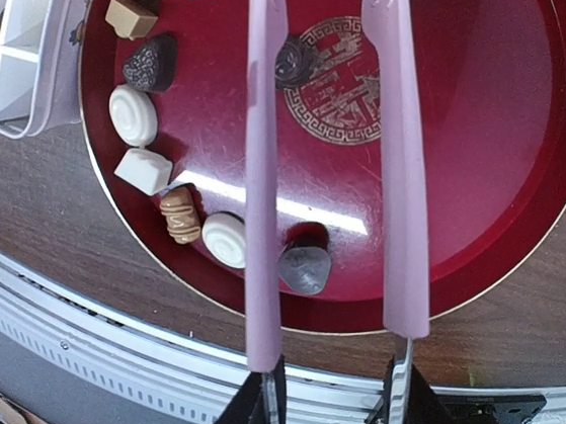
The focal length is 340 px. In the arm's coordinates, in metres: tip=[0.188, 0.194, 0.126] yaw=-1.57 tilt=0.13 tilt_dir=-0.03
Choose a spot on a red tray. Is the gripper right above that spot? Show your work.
Red tray: at (507, 50)
Spot straight below the gripper: (332, 220)
Error right in the picture: about 0.105 m
Error up in the picture: about 0.103 m
Picture right, in the arm's axes = (cos(yaw), sin(yaw)) = (cos(-1.57), sin(-1.57)) = (0.001, -1.000)
Picture up, in the arm's axes = (-sin(yaw), cos(yaw)) = (1.000, 0.001)
Move = error right * picture right + error up * picture up = 0.105 * (0.001, -1.000) + 0.103 * (1.000, 0.001) = (0.103, -0.105) m
New position = tip + move = (0.188, 0.194) + (0.103, -0.105) = (0.291, 0.089) m
Distance to move = sqrt(0.103^2 + (-0.105)^2) = 0.147 m
Lined up (within 0.02 m)? 0.147 >= 0.02, so no
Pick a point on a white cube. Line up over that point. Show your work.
White cube: at (143, 168)
Spot straight below the gripper: (332, 220)
Error right in the picture: about -0.101 m
Error up in the picture: about 0.041 m
Picture right, in the arm's axes = (cos(yaw), sin(yaw)) = (cos(-1.57), sin(-1.57)) = (0.001, -1.000)
Picture up, in the arm's axes = (-sin(yaw), cos(yaw)) = (1.000, 0.001)
Move = error right * picture right + error up * picture up = -0.101 * (0.001, -1.000) + 0.041 * (1.000, 0.001) = (0.041, 0.101) m
New position = tip + move = (0.188, 0.194) + (0.041, 0.101) = (0.229, 0.295) m
Distance to move = sqrt(0.041^2 + 0.101^2) = 0.109 m
Lined up already (within 0.02 m)? 0.109 >= 0.02, so no
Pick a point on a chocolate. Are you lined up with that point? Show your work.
Chocolate: at (149, 70)
Spot straight below the gripper: (332, 220)
Error right in the picture: about -0.095 m
Error up in the picture: about 0.093 m
Picture right, in the arm's axes = (cos(yaw), sin(yaw)) = (cos(-1.57), sin(-1.57)) = (0.001, -1.000)
Picture up, in the arm's axes = (-sin(yaw), cos(yaw)) = (1.000, 0.001)
Move = error right * picture right + error up * picture up = -0.095 * (0.001, -1.000) + 0.093 * (1.000, 0.001) = (0.093, 0.095) m
New position = tip + move = (0.188, 0.194) + (0.093, 0.095) = (0.281, 0.289) m
Distance to move = sqrt(0.093^2 + 0.095^2) = 0.133 m
Lined up (within 0.02 m)? 0.133 >= 0.02, so no
